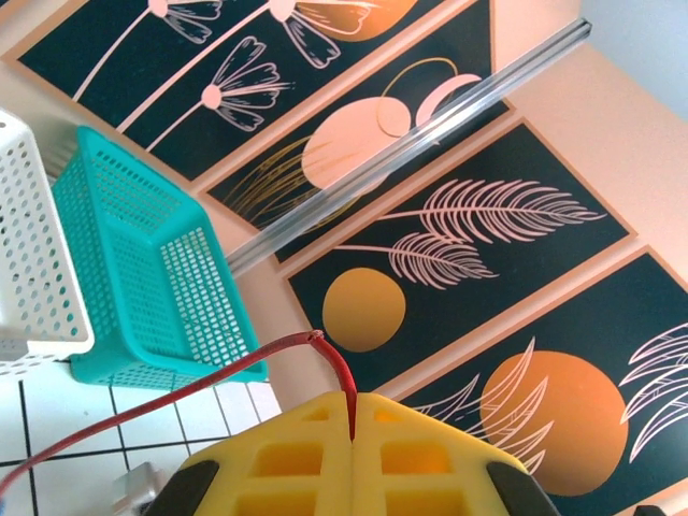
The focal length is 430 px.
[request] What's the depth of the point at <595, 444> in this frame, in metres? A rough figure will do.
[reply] ~0.69 metres
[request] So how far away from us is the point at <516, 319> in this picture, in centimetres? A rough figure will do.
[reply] ~79 centimetres
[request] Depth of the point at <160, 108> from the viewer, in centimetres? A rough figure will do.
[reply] ~61 centimetres
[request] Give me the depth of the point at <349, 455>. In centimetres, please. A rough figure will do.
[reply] ~7 centimetres
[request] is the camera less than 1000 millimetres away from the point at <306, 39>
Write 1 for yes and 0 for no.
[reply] 1
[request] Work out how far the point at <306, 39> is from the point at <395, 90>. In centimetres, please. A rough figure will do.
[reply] ~23 centimetres
